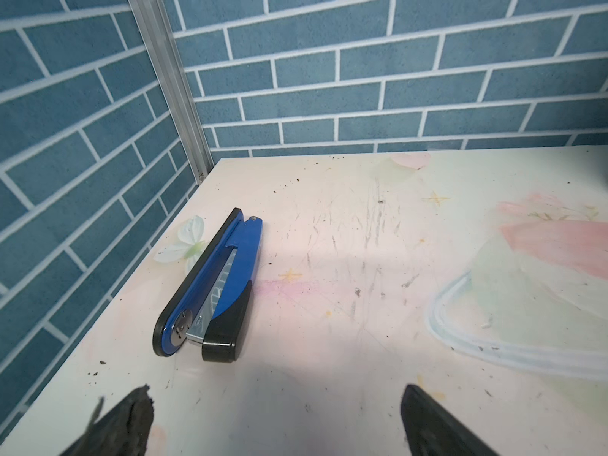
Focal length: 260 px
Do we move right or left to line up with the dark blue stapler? left
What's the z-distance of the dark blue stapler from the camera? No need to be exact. 9 inches
